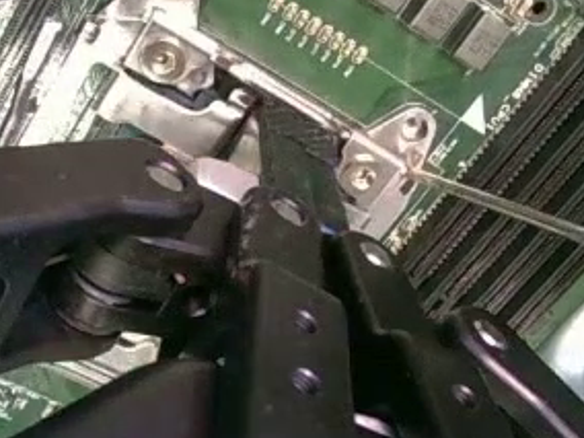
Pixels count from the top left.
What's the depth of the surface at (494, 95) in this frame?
Roughly 6.6 inches.
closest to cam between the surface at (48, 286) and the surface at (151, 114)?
The surface at (48, 286).
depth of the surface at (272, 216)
Roughly 5.0 inches.
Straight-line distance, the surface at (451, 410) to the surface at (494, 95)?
Roughly 3.5 inches.
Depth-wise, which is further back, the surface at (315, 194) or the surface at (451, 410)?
The surface at (315, 194).
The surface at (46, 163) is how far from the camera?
Roughly 4.0 inches.
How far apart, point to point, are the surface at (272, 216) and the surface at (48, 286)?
Roughly 1.4 inches.
